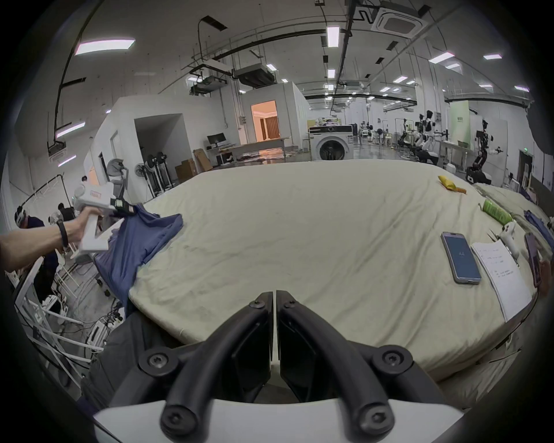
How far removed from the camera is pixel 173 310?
0.226m

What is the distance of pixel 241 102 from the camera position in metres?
5.933

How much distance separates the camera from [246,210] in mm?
524

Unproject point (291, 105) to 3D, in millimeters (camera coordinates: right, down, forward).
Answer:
(610, -4851, 5728)

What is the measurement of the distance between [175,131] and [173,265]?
641.6cm

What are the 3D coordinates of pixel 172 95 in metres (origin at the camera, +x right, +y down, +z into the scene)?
(-3.490, -4.237, 3.627)

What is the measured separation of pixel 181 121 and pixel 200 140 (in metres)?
1.055

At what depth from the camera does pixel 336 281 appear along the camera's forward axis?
246 mm

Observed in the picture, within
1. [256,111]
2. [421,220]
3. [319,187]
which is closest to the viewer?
[421,220]

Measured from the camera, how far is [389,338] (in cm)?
14.2

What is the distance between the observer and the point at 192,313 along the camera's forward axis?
8.77 inches

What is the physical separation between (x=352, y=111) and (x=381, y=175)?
8.404 meters

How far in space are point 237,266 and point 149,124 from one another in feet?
20.703

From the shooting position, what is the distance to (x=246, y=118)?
6.397 meters

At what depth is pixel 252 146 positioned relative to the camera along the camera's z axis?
6.705 ft

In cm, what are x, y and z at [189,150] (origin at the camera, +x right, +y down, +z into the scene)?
(-307.5, -249.3, 489.6)

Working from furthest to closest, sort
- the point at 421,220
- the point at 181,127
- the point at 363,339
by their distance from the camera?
the point at 181,127 > the point at 421,220 > the point at 363,339

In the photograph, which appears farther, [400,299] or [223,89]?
[223,89]

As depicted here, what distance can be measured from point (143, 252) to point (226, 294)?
1.003 ft

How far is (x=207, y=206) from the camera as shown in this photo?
0.599 m

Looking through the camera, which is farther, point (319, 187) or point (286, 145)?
point (286, 145)

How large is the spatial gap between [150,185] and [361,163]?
185.50 inches
